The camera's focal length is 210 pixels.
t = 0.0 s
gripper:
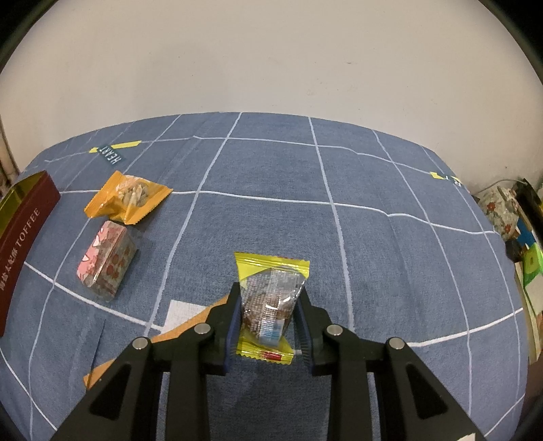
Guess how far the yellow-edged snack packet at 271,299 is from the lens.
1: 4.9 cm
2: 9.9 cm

2: 9.9 cm

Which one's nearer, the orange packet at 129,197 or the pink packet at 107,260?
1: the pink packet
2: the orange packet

1: the pink packet

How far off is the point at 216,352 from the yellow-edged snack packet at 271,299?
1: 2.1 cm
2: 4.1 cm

2: 4.1 cm

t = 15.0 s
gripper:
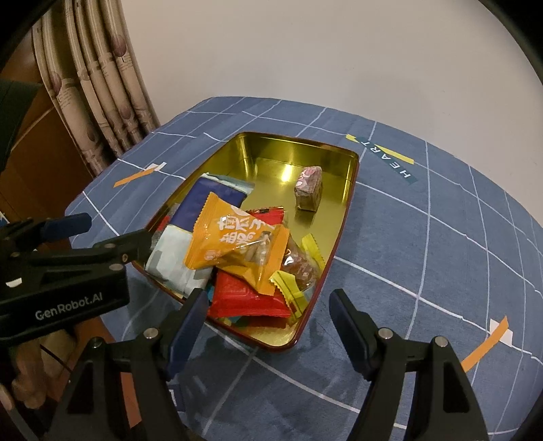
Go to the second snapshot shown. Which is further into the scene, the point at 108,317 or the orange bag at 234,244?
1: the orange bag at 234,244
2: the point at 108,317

2: the point at 108,317

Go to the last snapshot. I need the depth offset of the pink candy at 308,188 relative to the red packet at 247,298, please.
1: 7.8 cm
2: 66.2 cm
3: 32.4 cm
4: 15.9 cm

1: 7.8 cm

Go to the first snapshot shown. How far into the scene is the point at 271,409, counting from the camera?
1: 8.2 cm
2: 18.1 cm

1: 8.2 cm

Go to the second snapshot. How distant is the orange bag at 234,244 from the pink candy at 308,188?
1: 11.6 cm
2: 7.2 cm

1: 11.6 cm

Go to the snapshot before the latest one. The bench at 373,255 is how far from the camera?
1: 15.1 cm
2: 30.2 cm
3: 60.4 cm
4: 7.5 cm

1: 15.1 cm

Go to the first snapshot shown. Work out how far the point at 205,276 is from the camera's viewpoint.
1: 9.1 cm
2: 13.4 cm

2: 13.4 cm

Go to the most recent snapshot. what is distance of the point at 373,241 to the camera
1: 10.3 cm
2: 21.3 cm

2: 21.3 cm

